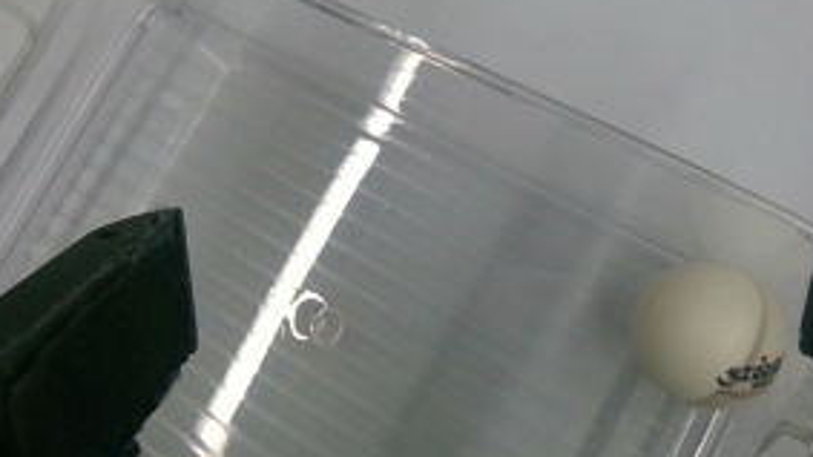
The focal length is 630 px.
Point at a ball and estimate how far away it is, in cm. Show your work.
Pixel: (711, 331)
Edge pixels: (673, 269), (737, 397)
Span in pixels = sqrt((737 - 673)^2 + (397 - 269)^2) = 143 px
Real span ≈ 3.6 cm
Distance from the camera = focal length * real span / span in pixels = 630 * 3.6 / 143 = 15.9 cm
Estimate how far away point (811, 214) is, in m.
0.204
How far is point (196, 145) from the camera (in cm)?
23.9
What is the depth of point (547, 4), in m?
0.229
